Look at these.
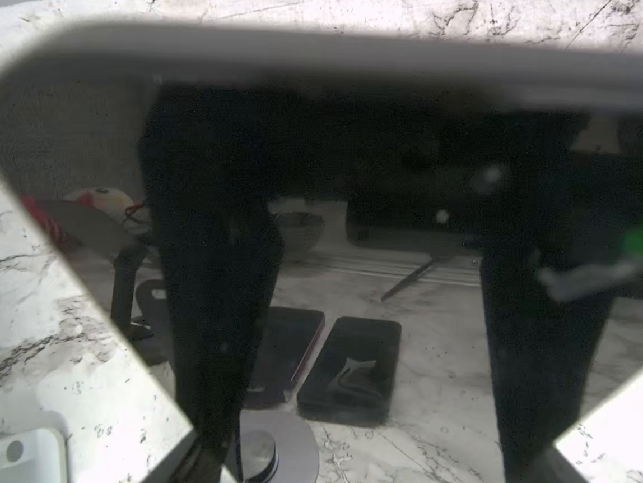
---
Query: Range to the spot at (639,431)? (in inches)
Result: Close to 7.1 inches.
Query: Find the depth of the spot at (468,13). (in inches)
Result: About 9.4 inches.
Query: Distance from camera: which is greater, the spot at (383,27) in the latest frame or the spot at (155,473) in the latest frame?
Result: That's the spot at (383,27) in the latest frame.
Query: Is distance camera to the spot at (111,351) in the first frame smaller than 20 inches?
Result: yes
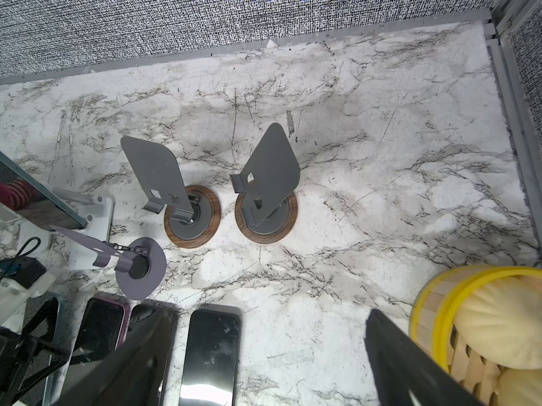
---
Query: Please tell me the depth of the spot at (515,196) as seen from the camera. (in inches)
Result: Roughly 11.4 inches from the viewpoint.
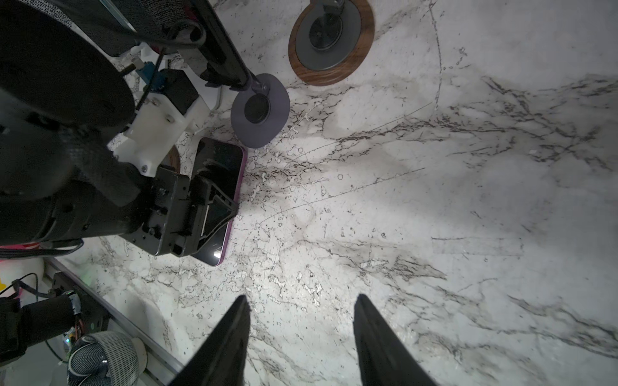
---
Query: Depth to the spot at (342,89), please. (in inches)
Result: I'd estimate 9.0 inches.
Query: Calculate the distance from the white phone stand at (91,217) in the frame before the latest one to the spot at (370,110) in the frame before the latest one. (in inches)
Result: Roughly 18.2 inches.
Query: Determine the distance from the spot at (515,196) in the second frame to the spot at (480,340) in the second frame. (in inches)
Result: It's about 7.3 inches.
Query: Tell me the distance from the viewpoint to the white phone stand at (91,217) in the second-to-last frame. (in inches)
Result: Maybe 14.0 inches.
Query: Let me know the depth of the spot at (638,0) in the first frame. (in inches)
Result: Somewhere near 8.7 inches.
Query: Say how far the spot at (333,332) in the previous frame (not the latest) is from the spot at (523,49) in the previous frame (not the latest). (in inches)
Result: I'd say 20.0 inches.
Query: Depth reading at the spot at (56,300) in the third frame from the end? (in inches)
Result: The depth is 9.7 inches.
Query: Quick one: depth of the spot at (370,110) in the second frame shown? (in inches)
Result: It's about 13.8 inches away.
